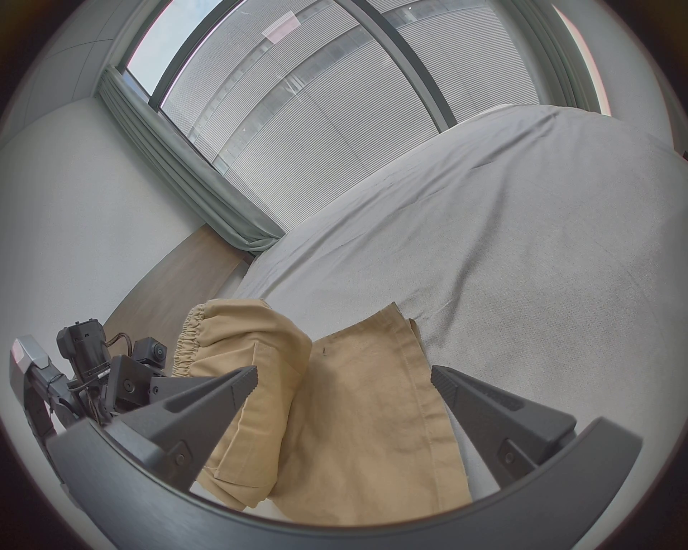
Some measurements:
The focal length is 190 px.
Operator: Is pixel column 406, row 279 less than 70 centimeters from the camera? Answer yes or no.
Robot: yes
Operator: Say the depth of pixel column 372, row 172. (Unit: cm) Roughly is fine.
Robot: 108 centimeters.
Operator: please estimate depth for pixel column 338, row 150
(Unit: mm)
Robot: 1017 millimeters or so.
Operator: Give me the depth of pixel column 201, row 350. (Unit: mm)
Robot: Maybe 136 millimeters.
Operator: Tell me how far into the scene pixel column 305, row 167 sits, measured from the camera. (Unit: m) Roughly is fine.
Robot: It's 1.09 meters away.
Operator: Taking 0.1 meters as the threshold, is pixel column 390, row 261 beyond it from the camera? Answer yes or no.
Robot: yes
